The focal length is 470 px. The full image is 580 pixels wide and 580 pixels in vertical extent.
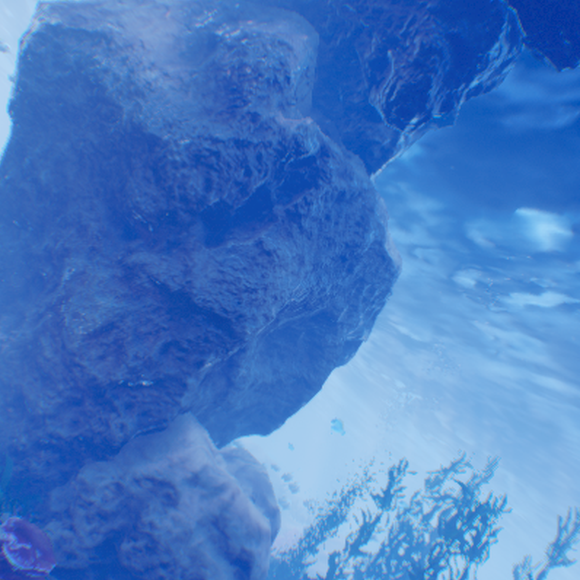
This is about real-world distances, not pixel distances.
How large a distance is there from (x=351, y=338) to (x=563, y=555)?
7488mm

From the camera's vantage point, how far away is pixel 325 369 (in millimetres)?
11918

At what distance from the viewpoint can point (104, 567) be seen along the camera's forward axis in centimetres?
814

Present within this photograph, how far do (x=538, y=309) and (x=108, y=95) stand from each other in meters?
13.6

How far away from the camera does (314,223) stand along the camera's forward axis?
9.83 meters

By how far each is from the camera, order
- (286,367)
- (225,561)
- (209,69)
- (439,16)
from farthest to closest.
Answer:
1. (286,367)
2. (209,69)
3. (225,561)
4. (439,16)

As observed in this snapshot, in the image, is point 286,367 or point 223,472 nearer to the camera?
point 223,472

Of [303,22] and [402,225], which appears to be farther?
[402,225]

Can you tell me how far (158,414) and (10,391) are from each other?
2686mm

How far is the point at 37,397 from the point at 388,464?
64.6 meters

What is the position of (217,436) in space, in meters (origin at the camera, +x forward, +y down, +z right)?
(11.98, 3.75, -1.82)

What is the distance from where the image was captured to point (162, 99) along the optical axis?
339 inches

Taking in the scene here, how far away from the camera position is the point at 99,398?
8.49 m

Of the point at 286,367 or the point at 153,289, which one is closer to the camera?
the point at 153,289

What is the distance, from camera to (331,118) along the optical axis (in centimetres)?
1084

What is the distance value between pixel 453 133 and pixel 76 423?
1091 cm

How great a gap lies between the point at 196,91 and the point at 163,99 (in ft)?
2.11

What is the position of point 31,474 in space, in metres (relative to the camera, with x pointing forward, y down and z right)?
(8.75, 3.38, -4.71)

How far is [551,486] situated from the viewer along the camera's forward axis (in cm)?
2590

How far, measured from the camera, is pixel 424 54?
7.88m

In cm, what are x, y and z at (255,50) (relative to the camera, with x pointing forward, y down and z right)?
(887, -450, -62)

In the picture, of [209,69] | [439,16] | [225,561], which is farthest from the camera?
[209,69]

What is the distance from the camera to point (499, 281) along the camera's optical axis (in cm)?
1524
